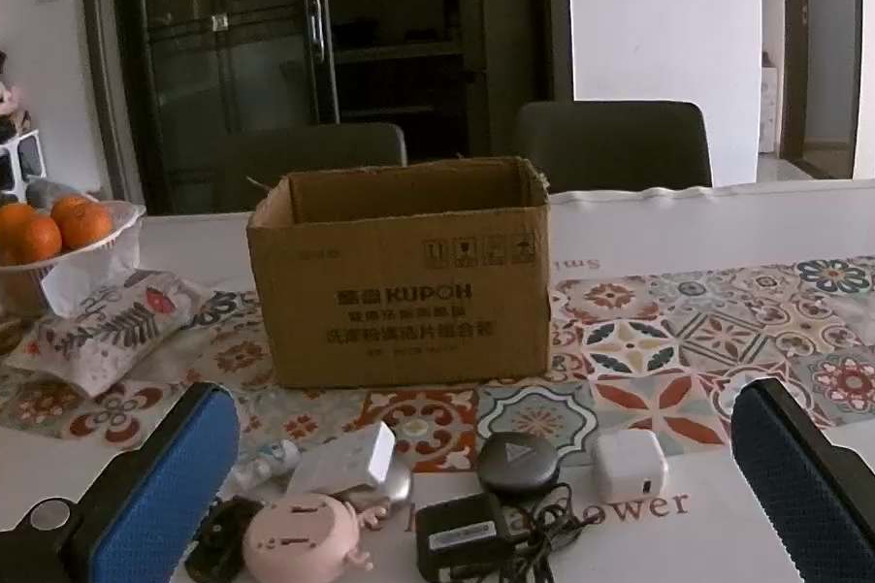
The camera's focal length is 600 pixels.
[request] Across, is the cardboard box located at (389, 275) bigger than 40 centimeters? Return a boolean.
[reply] False
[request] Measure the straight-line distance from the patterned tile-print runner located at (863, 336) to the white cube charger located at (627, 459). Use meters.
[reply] I get 0.309 meters.
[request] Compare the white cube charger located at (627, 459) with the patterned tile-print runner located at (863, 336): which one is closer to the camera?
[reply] Looks like the white cube charger.
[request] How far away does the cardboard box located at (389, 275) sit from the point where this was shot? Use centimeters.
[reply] 44.5 centimeters or so.
